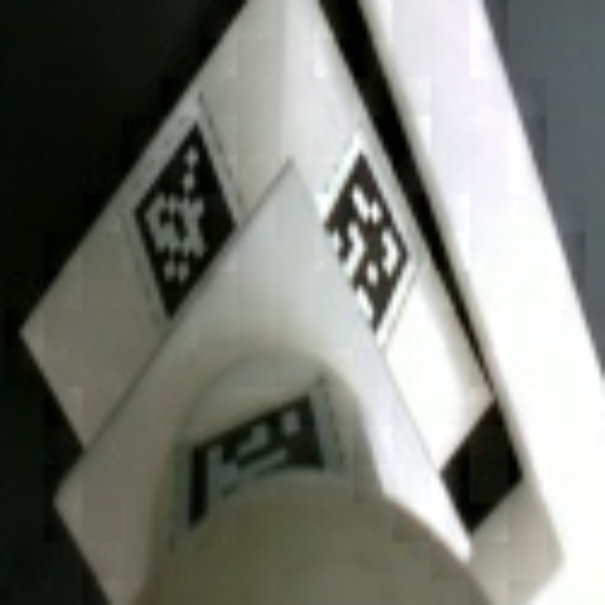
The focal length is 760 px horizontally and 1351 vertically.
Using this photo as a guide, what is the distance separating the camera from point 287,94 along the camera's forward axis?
18.4 centimetres

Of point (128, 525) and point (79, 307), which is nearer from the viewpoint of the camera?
point (128, 525)

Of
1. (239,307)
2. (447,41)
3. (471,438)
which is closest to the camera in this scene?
(239,307)

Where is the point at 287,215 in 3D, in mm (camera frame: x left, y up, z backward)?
(3, 9, -142)

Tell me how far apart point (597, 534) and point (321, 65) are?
0.302 feet

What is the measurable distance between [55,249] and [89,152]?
1.7 cm

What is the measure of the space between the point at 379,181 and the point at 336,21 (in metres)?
0.03

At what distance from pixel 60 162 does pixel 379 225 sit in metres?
0.08

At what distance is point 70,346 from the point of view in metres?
0.19

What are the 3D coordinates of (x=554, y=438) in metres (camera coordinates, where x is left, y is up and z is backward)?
(-0.059, -0.018, -0.179)

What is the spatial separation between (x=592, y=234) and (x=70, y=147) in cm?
13.8

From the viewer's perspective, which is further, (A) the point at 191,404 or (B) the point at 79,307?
(B) the point at 79,307

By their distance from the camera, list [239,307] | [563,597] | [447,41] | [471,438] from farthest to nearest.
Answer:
[471,438]
[563,597]
[447,41]
[239,307]

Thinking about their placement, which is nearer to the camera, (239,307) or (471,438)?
(239,307)

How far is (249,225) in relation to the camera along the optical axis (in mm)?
142

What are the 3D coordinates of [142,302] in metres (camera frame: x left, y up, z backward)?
(0.039, 0.000, -0.187)

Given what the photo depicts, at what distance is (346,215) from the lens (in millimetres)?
187

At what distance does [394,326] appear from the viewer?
0.630 feet

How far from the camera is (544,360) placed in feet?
0.58

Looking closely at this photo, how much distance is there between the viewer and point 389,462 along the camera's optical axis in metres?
0.14

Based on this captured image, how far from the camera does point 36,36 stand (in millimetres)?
189

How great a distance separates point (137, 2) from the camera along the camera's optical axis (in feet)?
0.62

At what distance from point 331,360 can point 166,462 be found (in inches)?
1.25
